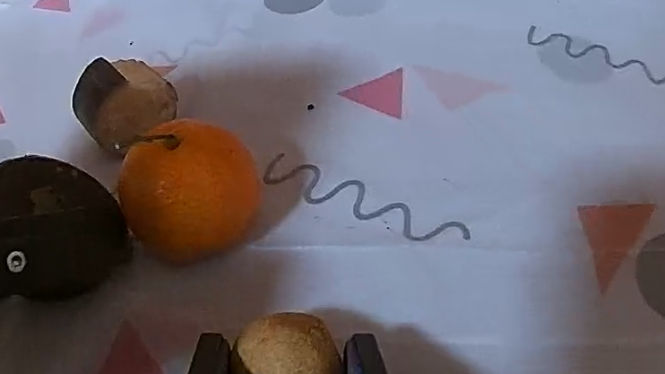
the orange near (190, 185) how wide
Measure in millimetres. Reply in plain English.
The orange near (190, 185) is approximately 39 mm in width.
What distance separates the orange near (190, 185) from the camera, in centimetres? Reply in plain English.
The orange near (190, 185) has a depth from the camera of 14.3 cm.
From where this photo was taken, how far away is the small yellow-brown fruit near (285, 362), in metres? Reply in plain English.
From the viewpoint of this photo, the small yellow-brown fruit near (285, 362) is 0.109 m away.
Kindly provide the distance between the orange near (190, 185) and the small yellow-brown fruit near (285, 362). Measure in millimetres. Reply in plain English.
The small yellow-brown fruit near (285, 362) lies at a distance from the orange near (190, 185) of about 56 mm.
